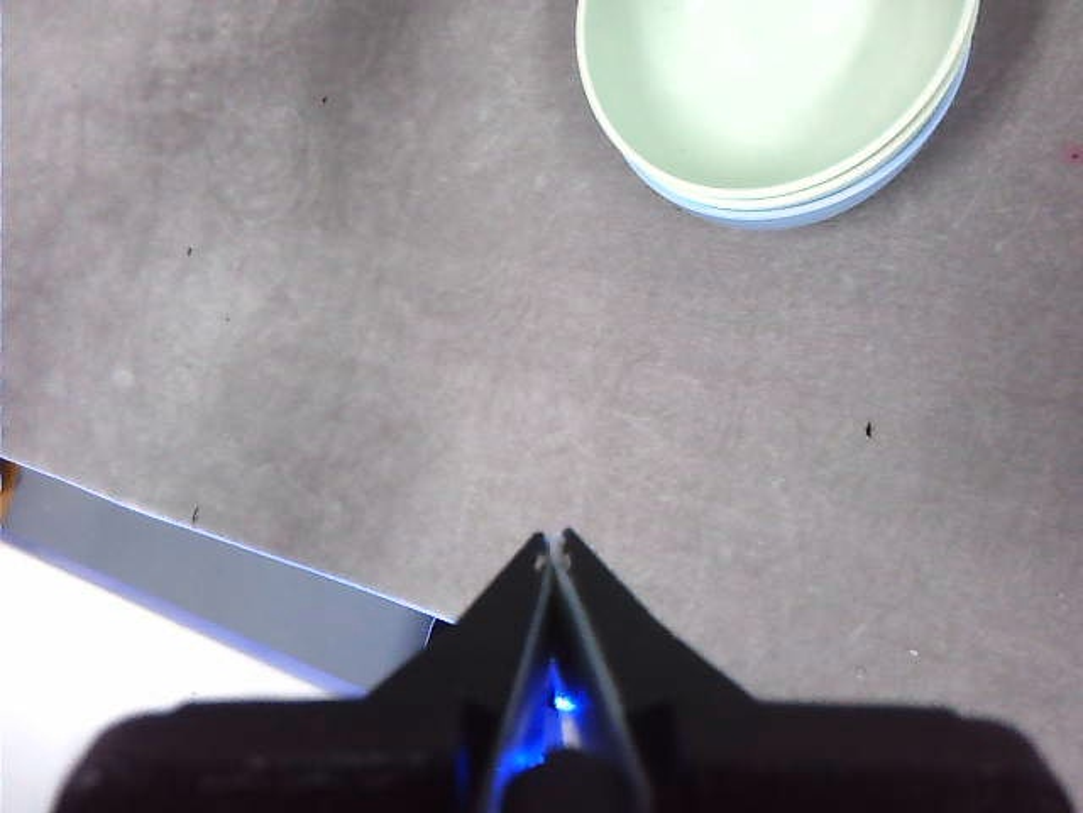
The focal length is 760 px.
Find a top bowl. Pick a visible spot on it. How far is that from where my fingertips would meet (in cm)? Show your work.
Where the fingertips would meet: at (554, 551), depth ≈ 13.4 cm
Top bowl: at (747, 100), depth ≈ 34.4 cm
Ahead = object depth - fingertip depth = 34.4 - 13.4 = 21.0 cm
Right of the fingertips ≈ 8.6 cm
Down from the fingertips ≈ -16.2 cm
Distance = sqrt(ahead^2 + right^2 + down^2) = sqrt(21.0^2 + 8.6^2 + (-16.2)^2) = 27.9 cm
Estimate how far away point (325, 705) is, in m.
0.06
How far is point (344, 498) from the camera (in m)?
0.39
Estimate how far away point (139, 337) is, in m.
0.46
